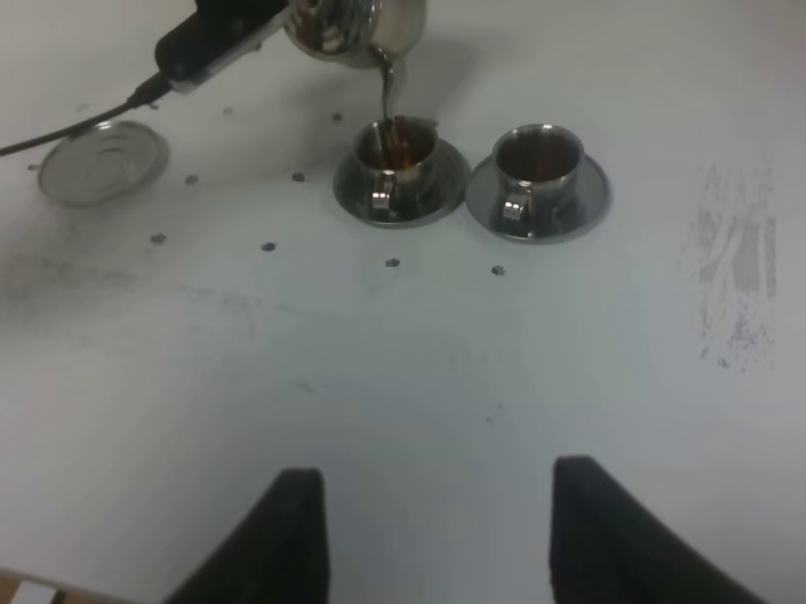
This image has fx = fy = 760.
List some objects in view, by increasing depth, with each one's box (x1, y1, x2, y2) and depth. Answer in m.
metal saucer: [466, 156, 611, 243], 0.504 m
metal cup: [492, 125, 586, 234], 0.508 m
metal saucer: [334, 140, 471, 229], 0.531 m
metal cup: [353, 117, 440, 223], 0.532 m
round metal lid: [39, 121, 167, 206], 0.595 m

